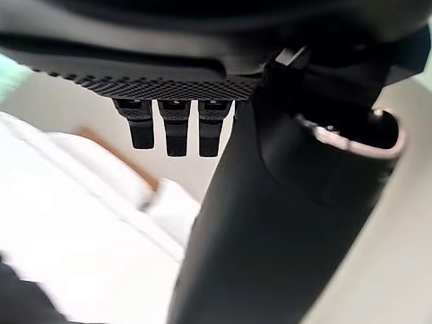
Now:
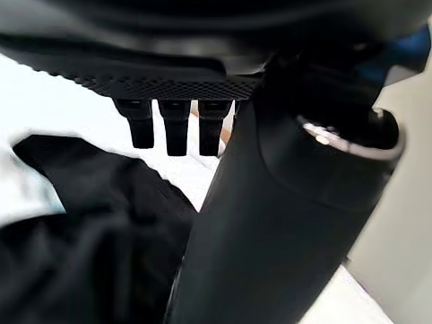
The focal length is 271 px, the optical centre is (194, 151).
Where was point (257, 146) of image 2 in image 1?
on the gripper
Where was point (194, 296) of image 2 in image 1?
on the gripper
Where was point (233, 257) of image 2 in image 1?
on the gripper
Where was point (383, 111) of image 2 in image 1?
on the gripper
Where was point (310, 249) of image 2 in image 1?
on the gripper
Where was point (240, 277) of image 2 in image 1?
on the gripper
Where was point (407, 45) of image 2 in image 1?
on the gripper
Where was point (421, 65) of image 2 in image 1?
on the gripper
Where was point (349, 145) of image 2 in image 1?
on the gripper
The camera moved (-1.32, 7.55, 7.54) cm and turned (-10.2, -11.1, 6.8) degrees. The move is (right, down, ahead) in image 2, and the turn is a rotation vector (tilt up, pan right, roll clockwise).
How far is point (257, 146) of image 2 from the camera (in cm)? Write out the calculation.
Match in image 1: it moves with the camera, so can't triangulate
Depth by eye ≈ 5.8 cm
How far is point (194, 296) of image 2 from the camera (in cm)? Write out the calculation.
Match in image 1: it moves with the camera, so can't triangulate
Depth by eye ≈ 7.9 cm
